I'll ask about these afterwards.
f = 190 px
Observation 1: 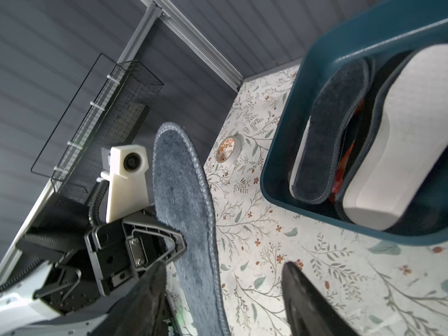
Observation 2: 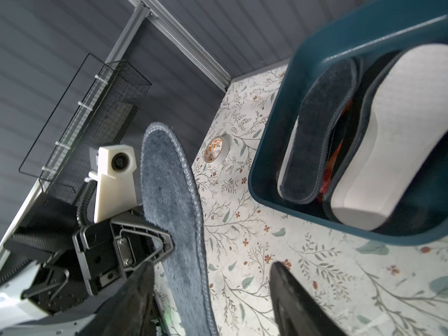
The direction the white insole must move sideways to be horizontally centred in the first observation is left.
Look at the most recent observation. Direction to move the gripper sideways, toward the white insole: right.
